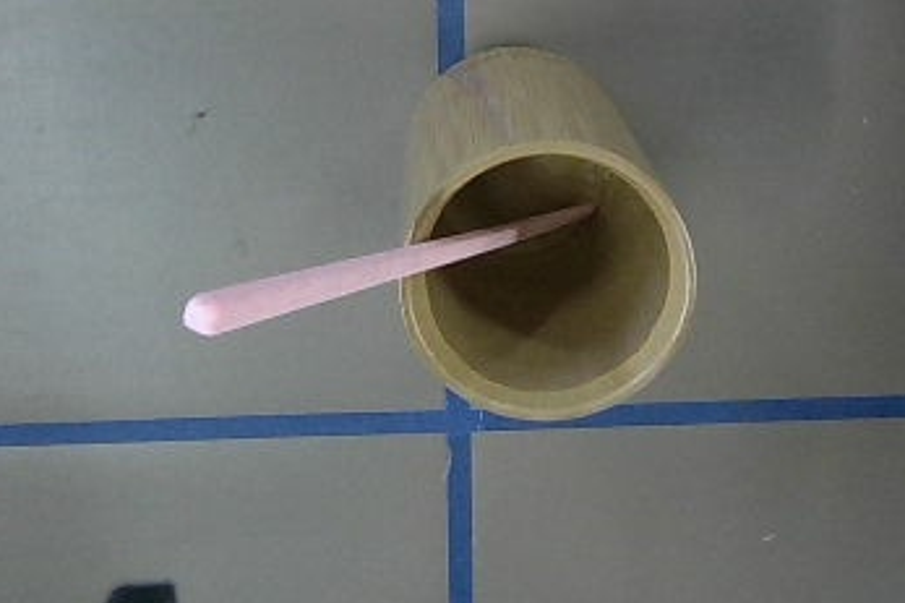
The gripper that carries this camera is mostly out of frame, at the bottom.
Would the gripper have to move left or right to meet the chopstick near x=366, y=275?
Left.
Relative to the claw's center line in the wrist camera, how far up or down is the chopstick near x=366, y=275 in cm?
Up 1.7 cm.
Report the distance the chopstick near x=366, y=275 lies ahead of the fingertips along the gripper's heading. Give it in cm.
13.1 cm.
